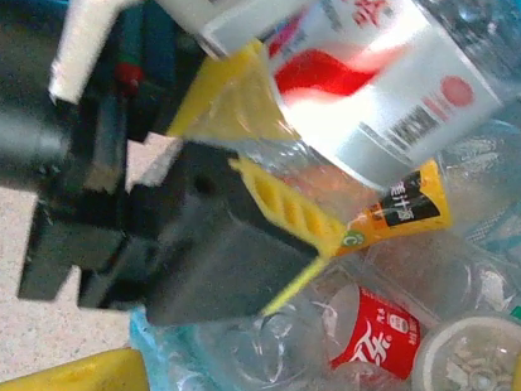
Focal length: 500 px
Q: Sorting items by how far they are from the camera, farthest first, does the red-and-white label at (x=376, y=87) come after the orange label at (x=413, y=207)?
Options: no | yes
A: yes
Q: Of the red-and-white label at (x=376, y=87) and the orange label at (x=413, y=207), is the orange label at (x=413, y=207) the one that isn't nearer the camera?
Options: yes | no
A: yes
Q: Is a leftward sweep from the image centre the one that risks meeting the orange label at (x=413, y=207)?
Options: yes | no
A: no
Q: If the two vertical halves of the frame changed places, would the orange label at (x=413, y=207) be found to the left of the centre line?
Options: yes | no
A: yes
